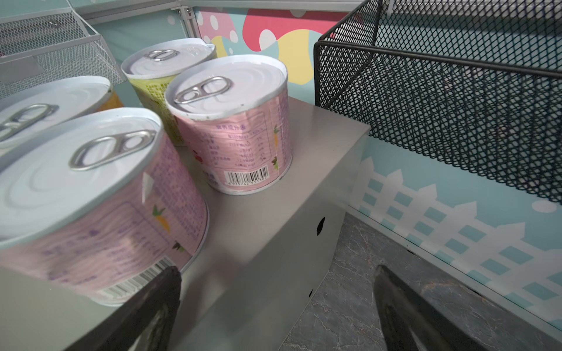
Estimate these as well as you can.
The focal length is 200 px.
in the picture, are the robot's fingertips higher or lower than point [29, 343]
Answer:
Higher
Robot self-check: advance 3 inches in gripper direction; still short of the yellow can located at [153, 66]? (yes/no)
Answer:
Yes
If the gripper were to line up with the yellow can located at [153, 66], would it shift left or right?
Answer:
Left!
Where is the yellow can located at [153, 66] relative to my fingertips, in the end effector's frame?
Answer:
3.8 inches left, 3.3 inches up, 4.4 inches forward
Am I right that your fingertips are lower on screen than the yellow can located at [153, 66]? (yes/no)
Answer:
Yes
